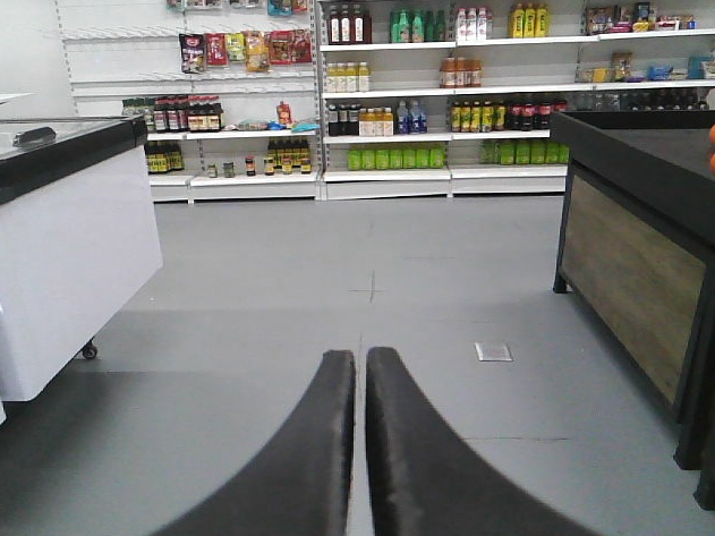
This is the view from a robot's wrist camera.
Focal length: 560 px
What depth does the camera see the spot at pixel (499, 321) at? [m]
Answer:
2.19 metres
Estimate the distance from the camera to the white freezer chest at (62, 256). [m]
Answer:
1.34 metres
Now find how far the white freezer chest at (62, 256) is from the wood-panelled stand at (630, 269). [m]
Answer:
1.55 metres
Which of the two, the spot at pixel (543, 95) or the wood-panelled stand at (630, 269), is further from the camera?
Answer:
the spot at pixel (543, 95)
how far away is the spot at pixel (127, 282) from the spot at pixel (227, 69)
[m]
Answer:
2.72 metres
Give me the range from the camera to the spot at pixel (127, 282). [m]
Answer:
1.69 metres
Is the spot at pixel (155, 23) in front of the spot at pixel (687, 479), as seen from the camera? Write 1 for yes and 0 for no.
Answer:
0
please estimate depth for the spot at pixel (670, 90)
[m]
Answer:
3.83 metres
